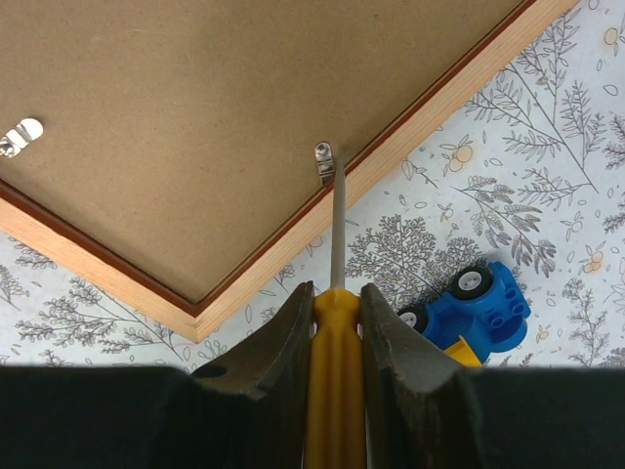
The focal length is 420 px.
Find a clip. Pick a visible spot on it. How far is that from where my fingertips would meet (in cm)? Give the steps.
Where the fingertips would meet: at (336, 291), depth ~ 14.9 cm
Clip: at (323, 162), depth ~ 21.2 cm
Forward = object depth - fingertip depth = 21.2 - 14.9 = 6.3 cm
Right of the fingertips ~ -0.7 cm
Down from the fingertips ~ -5.7 cm
Total distance = sqrt(forward**2 + right**2 + down**2) = sqrt(6.3**2 + (-0.7)**2 + (-5.7)**2) = 8.5 cm
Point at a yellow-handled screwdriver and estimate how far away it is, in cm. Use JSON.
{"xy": [336, 381], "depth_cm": 10.1}
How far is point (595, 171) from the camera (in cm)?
26.3
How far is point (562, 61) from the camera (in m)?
0.225
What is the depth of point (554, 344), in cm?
33.5
